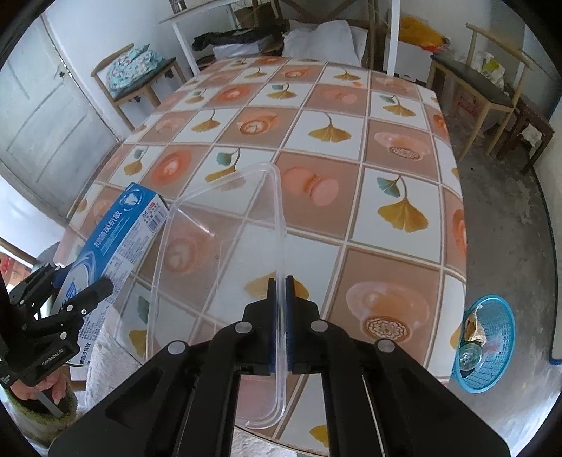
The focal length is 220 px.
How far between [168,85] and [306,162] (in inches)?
69.06

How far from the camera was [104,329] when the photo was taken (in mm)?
177

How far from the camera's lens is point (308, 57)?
39.97 inches

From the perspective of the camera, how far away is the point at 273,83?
1.141 ft

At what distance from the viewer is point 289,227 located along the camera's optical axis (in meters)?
0.20

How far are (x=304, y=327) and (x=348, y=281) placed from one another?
0.10 metres

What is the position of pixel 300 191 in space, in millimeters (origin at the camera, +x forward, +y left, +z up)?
(216, -23, 41)

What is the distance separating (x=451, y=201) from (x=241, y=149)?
26.4 centimetres

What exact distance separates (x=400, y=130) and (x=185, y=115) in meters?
0.37

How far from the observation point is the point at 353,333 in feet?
0.48

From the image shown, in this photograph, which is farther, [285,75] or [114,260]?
[285,75]

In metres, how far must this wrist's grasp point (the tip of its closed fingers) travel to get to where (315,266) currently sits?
0.06

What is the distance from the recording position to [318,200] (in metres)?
0.21

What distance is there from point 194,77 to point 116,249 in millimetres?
555

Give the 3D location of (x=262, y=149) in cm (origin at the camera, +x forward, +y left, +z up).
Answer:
(25.5, 2.0, 10.2)

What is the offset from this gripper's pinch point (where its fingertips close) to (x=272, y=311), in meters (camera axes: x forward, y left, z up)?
(-0.039, 0.004, 0.002)

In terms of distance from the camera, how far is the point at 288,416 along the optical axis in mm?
122

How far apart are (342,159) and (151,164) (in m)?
0.28

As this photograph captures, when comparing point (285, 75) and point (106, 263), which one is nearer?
point (106, 263)

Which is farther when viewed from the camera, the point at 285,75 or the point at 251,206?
the point at 285,75

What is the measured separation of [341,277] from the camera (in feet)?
0.56

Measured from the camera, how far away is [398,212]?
187mm

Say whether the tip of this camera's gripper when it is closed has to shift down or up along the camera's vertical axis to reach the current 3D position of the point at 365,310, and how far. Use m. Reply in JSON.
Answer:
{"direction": "down", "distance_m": 0.026}

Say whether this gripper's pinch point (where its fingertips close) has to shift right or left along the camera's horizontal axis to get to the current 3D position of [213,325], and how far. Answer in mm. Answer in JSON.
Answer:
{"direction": "left", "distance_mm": 55}

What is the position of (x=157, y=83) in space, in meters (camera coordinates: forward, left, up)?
(1.133, 0.901, 1.104)

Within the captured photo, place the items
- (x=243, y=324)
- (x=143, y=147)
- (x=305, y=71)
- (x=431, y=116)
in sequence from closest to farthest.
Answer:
(x=243, y=324)
(x=431, y=116)
(x=143, y=147)
(x=305, y=71)

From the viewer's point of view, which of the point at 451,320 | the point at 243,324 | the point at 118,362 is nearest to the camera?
the point at 243,324
